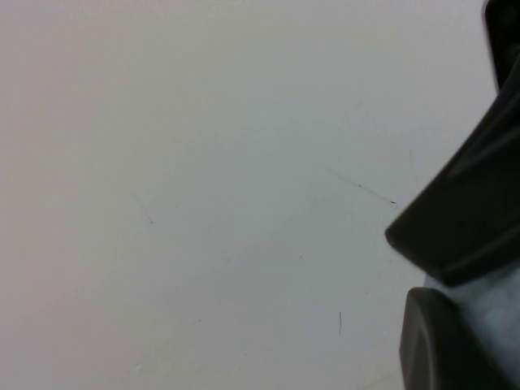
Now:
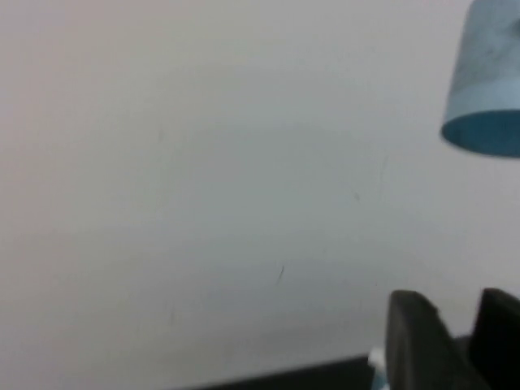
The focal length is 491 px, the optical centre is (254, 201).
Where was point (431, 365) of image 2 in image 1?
on the gripper
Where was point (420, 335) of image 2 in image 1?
on the gripper
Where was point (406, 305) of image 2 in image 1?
on the gripper
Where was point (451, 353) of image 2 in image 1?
on the gripper
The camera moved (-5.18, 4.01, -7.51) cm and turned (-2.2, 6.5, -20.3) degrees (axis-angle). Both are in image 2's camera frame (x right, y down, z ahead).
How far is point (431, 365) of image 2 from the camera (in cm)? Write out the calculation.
Same point in image 1: it moves with the camera, so can't triangulate
Depth ≈ 8.2 cm
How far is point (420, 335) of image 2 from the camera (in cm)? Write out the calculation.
Same point in image 1: it moves with the camera, so can't triangulate
Depth ≈ 9.1 cm
